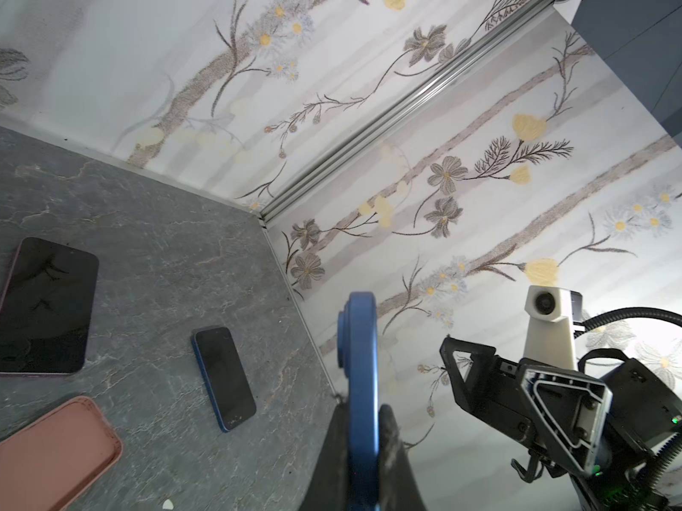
distance camera to the blue-rimmed phone at (222, 378) - 18.1 in.
the blue-rimmed phone at (222, 378) / the spot at (403, 148) distance - 26.5 in.
distance camera to the spot at (66, 70) - 16.5 in.
the spot at (403, 148)/the spot at (98, 102) farther from lens - The spot at (403, 148).
further back: the spot at (298, 188) or the spot at (181, 119) - The spot at (298, 188).
the spot at (66, 70) distance from the spot at (309, 377) - 24.7 in.
Euclidean distance the spot at (298, 188) to the spot at (181, 119) - 14.8 in.
